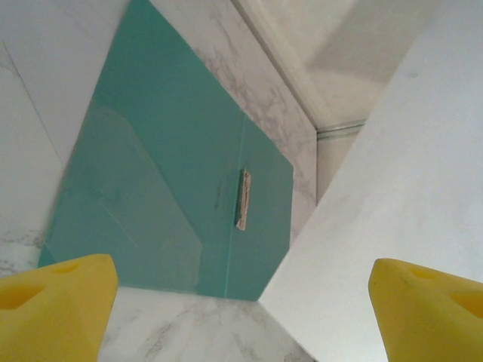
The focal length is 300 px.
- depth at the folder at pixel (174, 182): 355 millimetres
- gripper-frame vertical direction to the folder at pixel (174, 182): Down
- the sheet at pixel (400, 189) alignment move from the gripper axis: Right by 117 millimetres; down by 43 millimetres
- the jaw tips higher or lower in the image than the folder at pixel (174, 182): Lower
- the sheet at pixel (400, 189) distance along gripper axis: 123 millimetres
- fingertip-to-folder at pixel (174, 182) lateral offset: Left by 84 millimetres
